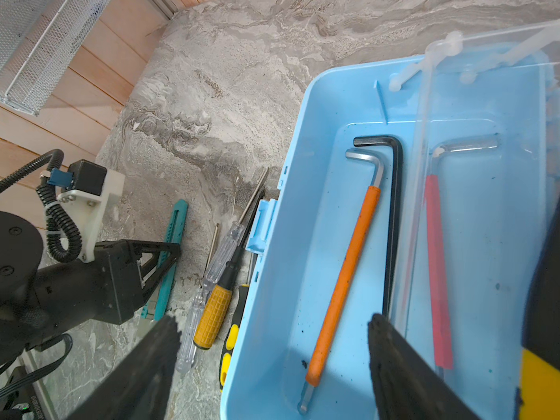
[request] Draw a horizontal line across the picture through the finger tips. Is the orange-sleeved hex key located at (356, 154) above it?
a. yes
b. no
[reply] a. yes
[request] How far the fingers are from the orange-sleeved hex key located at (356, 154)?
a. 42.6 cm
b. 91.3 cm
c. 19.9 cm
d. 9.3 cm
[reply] c. 19.9 cm
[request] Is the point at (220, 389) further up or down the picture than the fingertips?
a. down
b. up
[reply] a. down
